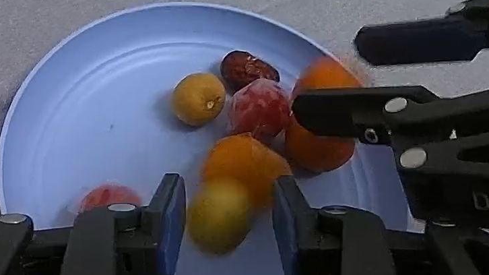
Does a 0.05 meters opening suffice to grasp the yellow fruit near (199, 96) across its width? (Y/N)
Y
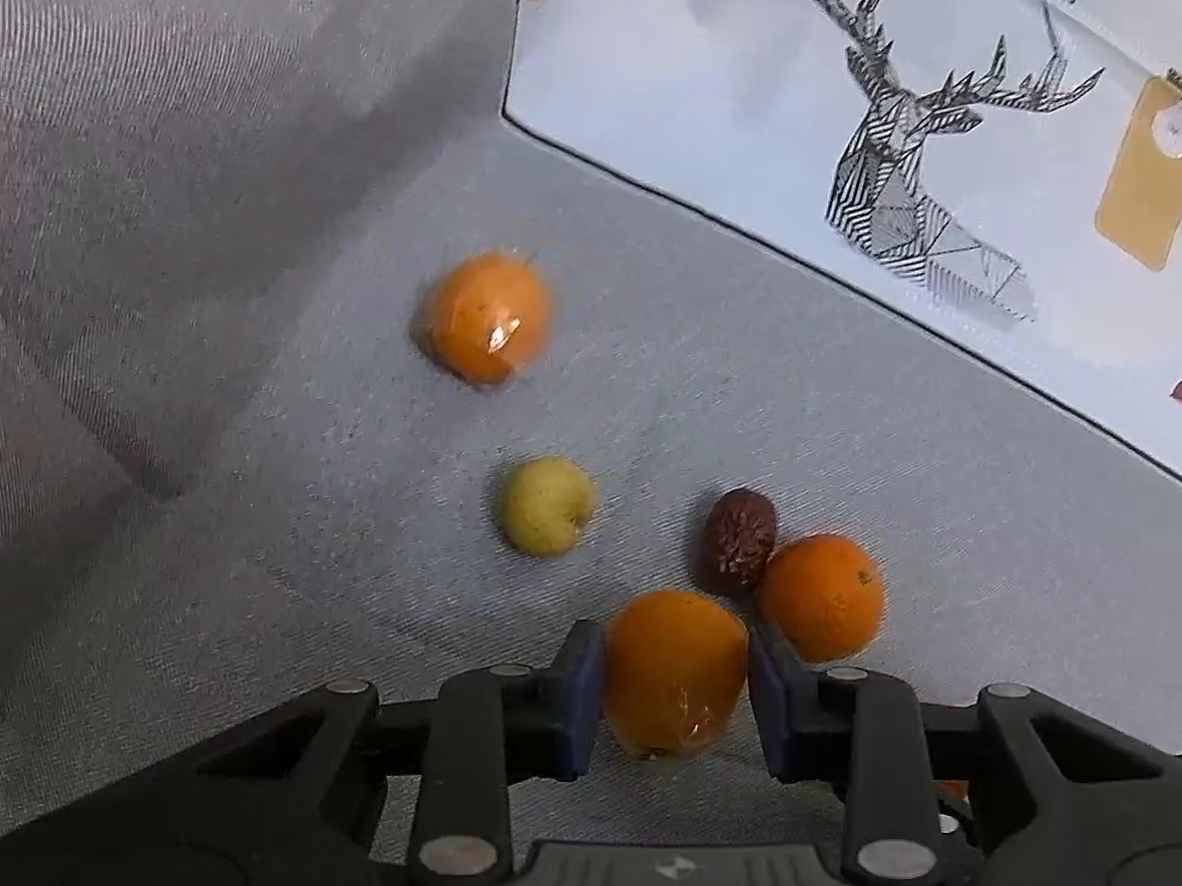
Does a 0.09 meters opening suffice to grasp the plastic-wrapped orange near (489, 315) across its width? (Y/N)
Y
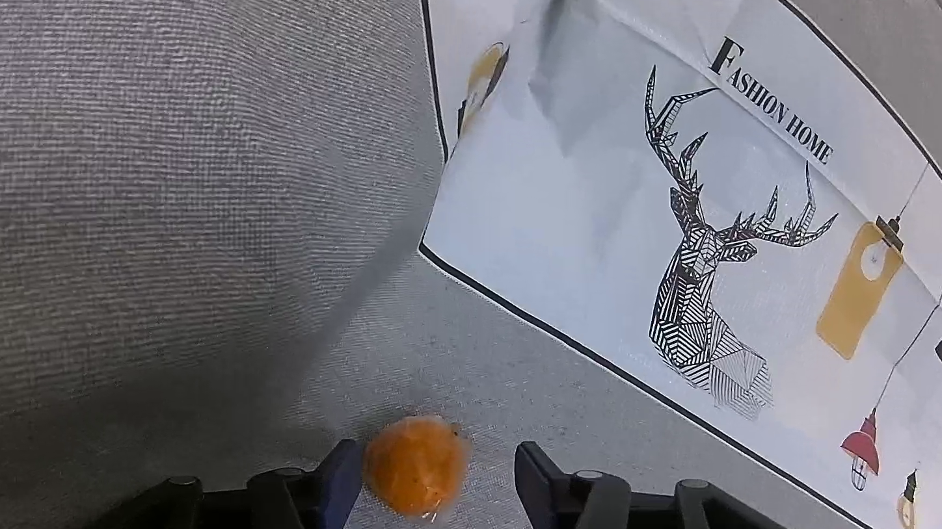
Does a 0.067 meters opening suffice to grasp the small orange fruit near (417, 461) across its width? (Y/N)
Y
